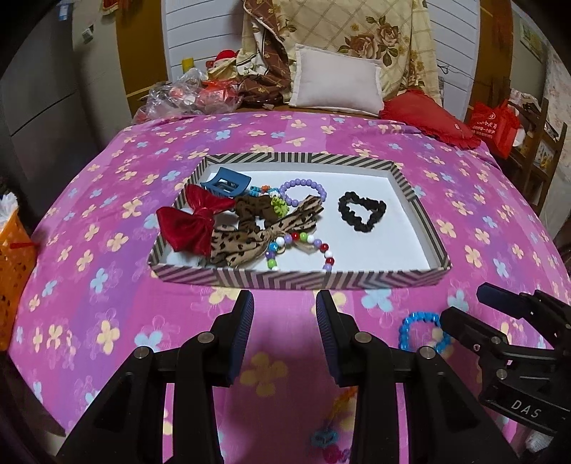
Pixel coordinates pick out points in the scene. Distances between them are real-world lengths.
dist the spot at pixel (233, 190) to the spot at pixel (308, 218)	11.9 cm.
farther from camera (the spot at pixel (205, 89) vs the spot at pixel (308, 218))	The spot at pixel (205, 89).
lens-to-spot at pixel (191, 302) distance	21.0 cm.
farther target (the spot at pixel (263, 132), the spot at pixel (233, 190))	The spot at pixel (263, 132).
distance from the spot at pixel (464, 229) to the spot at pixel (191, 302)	41.7 cm.
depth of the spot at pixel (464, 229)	28.2 cm.
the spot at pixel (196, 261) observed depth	21.0 cm.
